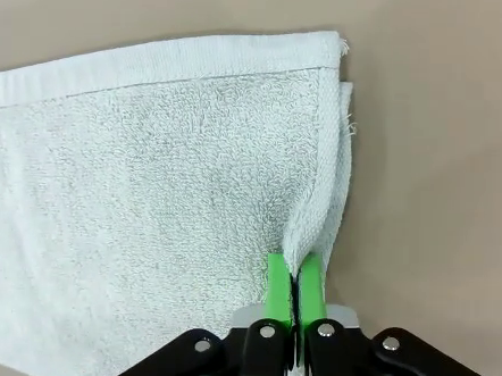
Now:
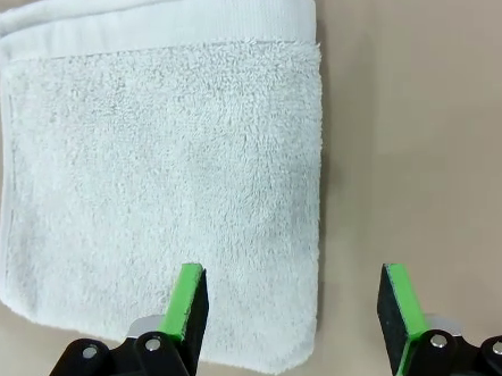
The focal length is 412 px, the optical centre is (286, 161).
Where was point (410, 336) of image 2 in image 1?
on the gripper
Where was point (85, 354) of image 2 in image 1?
on the gripper
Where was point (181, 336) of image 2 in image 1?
on the gripper
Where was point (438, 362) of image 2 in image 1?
on the gripper
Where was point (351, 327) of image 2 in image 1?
out of view
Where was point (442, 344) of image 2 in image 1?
on the gripper
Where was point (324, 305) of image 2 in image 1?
out of view
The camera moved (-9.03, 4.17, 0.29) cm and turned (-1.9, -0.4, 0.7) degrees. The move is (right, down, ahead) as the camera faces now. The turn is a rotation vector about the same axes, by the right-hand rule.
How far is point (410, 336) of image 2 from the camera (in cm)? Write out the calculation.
Match in image 1: it moves with the camera, so can't triangulate
Depth by eye ≈ 9.6 cm
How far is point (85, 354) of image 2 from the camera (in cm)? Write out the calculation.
Match in image 1: it moves with the camera, so can't triangulate
Depth by eye ≈ 9.0 cm
